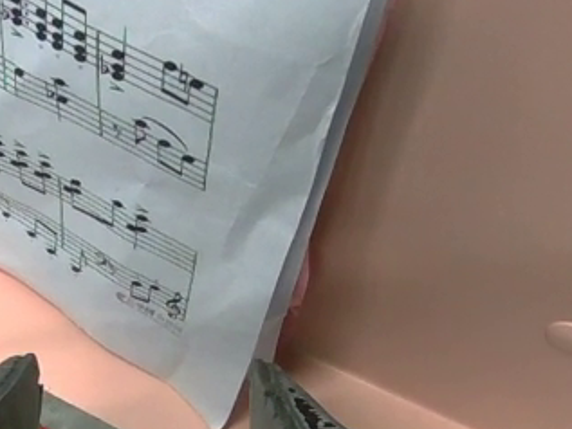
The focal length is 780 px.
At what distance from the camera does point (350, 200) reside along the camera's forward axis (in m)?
0.133

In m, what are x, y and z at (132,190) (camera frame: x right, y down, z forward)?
(-0.028, -0.004, 0.138)

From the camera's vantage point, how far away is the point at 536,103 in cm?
10.3

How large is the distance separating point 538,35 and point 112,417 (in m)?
0.120

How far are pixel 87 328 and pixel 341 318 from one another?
60 millimetres

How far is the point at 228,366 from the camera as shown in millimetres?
156

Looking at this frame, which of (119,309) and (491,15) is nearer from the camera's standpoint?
(491,15)

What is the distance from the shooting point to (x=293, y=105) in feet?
0.351

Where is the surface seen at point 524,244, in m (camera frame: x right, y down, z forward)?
(0.035, 0.005, 0.124)

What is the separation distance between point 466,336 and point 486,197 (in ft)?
0.127

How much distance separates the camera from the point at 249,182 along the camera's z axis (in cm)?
12.1

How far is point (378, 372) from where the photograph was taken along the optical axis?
0.173 metres

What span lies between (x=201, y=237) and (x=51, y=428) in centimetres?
50.6

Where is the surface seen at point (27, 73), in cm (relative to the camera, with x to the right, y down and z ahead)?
(-4.3, -2.4, 12.8)

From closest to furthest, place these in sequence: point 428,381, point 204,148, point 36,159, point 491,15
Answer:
1. point 491,15
2. point 204,148
3. point 36,159
4. point 428,381

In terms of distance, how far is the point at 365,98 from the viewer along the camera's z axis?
114 mm

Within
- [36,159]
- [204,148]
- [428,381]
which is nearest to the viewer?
[204,148]

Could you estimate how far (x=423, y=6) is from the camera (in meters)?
0.099

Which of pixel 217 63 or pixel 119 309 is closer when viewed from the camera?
pixel 217 63

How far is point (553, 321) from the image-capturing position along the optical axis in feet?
0.443

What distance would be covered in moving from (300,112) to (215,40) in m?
0.015
